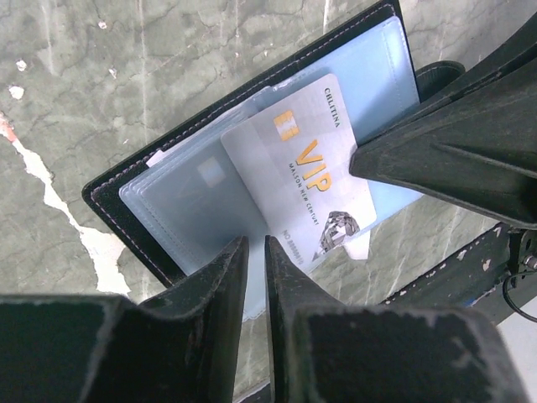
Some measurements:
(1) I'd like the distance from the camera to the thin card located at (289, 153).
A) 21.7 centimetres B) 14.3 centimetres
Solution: B)
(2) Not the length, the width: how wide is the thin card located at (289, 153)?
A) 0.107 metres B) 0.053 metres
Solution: B)
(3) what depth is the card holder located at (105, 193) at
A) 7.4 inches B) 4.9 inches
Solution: B)
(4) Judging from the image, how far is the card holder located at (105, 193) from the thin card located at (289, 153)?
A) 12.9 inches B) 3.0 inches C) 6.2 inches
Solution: B)
